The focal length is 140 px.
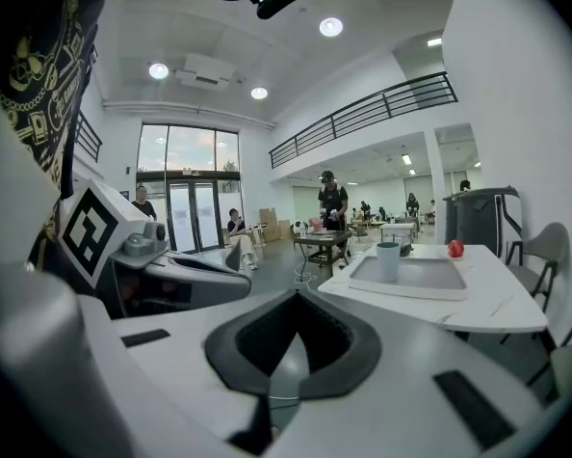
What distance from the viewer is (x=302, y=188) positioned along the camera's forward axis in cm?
680.7

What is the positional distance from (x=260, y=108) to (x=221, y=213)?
4.261 metres

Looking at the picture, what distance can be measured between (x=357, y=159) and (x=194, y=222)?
551.1cm

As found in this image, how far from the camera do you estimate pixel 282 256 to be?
356.4 centimetres

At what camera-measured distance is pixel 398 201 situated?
5.163 m

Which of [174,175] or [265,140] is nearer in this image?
[174,175]

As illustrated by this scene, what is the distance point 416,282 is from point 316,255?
5.940 ft

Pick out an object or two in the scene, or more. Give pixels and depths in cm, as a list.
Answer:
- tray (418,278): 37.2 cm
- cup (389,262): 40.7 cm

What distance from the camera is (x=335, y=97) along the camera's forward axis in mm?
3092

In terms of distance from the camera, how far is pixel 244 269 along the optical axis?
2973 millimetres

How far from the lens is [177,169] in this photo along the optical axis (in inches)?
154.95

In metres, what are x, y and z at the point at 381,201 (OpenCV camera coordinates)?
(4.305, -1.223, 5.695)

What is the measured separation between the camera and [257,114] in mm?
4752

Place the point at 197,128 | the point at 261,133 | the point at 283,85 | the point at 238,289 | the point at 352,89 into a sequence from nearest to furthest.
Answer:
1. the point at 238,289
2. the point at 352,89
3. the point at 283,85
4. the point at 197,128
5. the point at 261,133

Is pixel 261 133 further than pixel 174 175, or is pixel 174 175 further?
pixel 261 133

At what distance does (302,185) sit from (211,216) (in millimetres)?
4244

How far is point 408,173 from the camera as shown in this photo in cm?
466.1

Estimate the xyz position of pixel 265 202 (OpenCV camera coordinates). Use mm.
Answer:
(-833, -1073, 5726)
